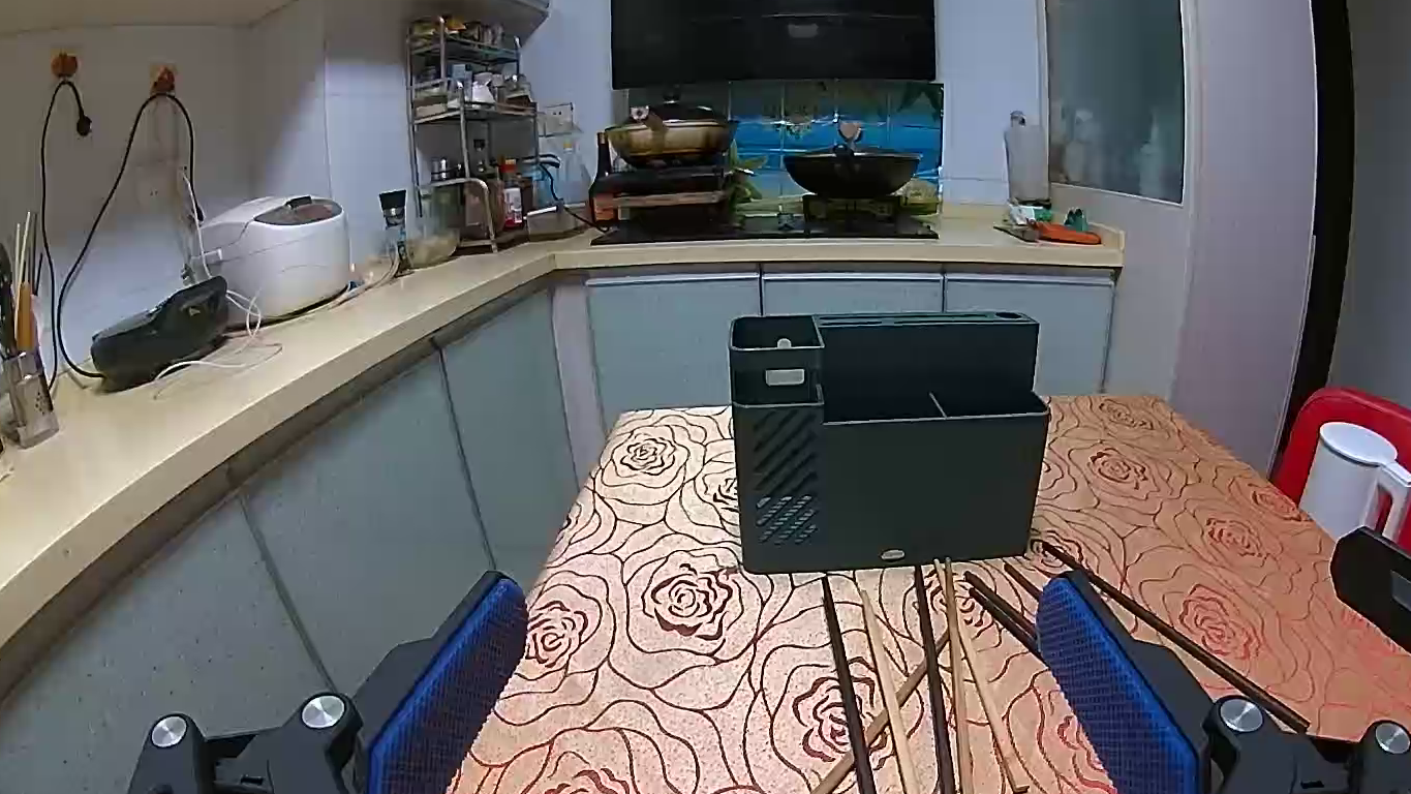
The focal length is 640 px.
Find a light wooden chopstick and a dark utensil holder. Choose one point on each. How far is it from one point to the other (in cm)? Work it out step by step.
Light wooden chopstick: at (872, 615), depth ≈ 38.6 cm
Dark utensil holder: at (884, 438), depth ≈ 39.5 cm
Gap across the image ≈ 11.2 cm
Depth gap = 39.5 − 38.6 = 0.9 cm
Total distance = √(gap across the image² + depth gap²) = √(11.2² + 0.9²) = 11.2 cm
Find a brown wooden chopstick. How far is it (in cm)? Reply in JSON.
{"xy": [1240, 681], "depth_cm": 28.2}
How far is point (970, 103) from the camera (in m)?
1.573
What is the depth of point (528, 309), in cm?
116.5
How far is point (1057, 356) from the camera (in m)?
1.260
